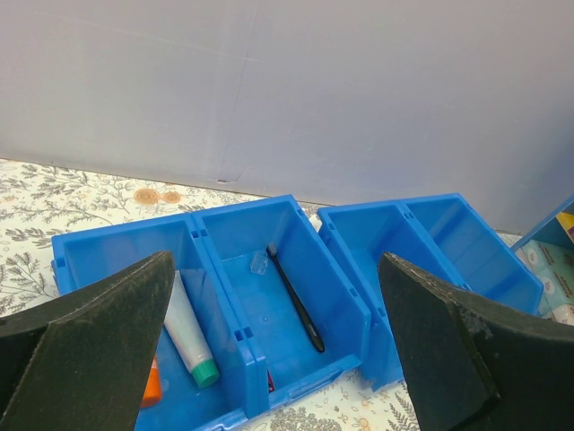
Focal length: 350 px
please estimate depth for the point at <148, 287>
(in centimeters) 12.1 cm.
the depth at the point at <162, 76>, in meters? 0.509 m.
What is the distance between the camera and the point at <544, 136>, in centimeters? 64.7 cm.
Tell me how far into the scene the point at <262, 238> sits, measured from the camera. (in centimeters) 54.1 cm.
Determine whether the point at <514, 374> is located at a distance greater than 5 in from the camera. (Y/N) N.
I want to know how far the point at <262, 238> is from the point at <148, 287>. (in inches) 16.6 in.
